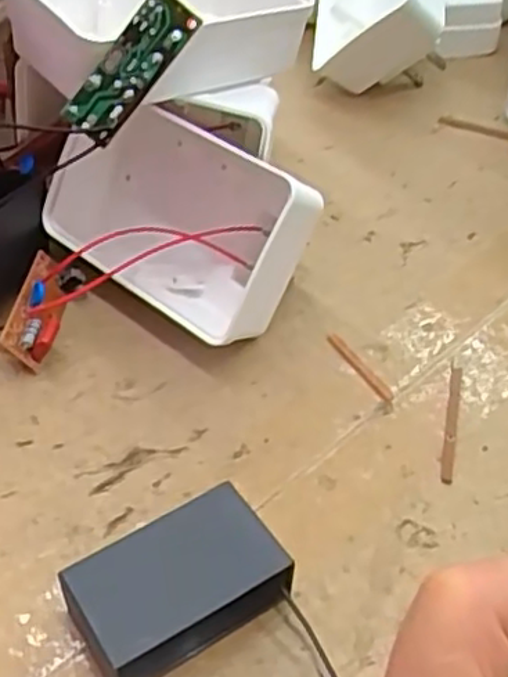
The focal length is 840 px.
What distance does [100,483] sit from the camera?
234 mm

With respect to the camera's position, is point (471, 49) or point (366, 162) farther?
point (471, 49)

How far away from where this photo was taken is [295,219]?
9.74 inches

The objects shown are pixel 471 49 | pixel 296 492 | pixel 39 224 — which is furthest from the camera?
pixel 471 49

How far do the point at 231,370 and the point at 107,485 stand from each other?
55 mm

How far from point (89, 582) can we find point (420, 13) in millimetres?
259

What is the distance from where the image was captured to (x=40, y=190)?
0.950 ft

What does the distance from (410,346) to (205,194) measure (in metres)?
0.084

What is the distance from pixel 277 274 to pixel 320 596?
0.314 feet

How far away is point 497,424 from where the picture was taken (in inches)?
9.89

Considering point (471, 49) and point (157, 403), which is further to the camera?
point (471, 49)

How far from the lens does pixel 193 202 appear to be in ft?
0.941

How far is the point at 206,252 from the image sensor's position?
28.2cm

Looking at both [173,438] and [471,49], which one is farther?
[471,49]

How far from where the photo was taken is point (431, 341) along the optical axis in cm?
27.6

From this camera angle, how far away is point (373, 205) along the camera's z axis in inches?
12.66

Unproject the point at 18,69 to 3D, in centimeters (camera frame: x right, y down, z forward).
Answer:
(-7.8, -8.9, 27.6)

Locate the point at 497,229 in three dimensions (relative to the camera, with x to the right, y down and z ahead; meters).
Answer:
(0.090, -0.040, 0.316)

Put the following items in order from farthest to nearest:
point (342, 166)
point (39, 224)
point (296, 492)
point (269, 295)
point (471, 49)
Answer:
point (471, 49)
point (342, 166)
point (39, 224)
point (269, 295)
point (296, 492)

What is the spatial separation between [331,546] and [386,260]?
0.118m

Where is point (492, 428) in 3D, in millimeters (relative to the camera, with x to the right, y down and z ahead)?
(70, 27, 250)

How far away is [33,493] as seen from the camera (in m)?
0.231

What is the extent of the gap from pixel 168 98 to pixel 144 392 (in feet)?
0.307
